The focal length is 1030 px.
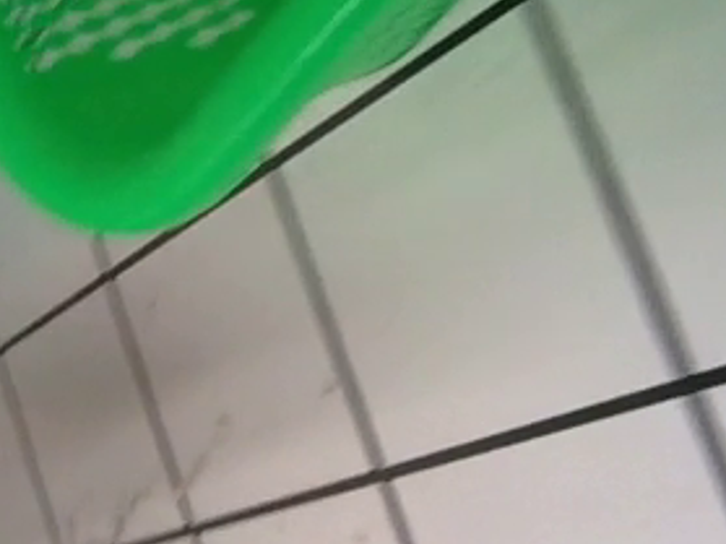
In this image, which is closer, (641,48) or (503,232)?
(641,48)

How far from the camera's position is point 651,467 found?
0.817ft

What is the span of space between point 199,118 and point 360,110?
0.104 meters

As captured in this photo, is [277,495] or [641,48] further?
[277,495]

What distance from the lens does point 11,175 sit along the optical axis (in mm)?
238

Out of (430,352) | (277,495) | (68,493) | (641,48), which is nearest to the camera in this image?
(641,48)

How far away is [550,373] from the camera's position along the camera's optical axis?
10.41 inches

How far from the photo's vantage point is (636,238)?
245 millimetres

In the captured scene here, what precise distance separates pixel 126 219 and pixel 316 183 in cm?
10.2

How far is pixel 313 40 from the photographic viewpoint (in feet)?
0.562

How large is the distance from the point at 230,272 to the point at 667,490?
0.154m

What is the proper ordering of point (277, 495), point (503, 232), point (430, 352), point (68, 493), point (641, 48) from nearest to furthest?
point (641, 48) → point (503, 232) → point (430, 352) → point (277, 495) → point (68, 493)

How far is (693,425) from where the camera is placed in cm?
24.1

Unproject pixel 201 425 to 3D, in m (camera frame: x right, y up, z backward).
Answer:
(-0.057, -0.054, -0.359)

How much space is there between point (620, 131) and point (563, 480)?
3.44 inches

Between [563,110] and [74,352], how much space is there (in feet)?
0.772

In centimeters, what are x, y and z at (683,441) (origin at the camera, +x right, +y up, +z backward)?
(7.3, -3.9, -24.4)

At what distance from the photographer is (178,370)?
0.364 meters

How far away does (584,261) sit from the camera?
25.4cm

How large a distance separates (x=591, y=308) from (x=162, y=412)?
180 millimetres

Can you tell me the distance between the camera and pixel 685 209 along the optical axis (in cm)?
23.7

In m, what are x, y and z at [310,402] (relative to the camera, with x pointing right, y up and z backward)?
(-0.017, -0.041, -0.320)

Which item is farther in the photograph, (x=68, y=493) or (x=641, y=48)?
(x=68, y=493)
